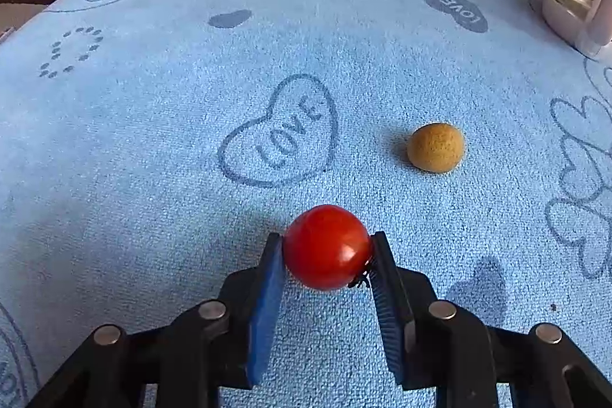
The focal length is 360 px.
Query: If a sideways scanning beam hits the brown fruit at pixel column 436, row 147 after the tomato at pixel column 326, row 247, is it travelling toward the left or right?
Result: Right
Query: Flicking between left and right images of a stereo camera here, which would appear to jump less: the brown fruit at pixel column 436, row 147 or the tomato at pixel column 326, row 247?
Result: The brown fruit
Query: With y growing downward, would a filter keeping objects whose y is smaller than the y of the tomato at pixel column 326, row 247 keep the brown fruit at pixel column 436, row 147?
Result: Yes
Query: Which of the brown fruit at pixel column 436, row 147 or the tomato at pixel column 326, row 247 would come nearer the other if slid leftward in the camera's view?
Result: The brown fruit
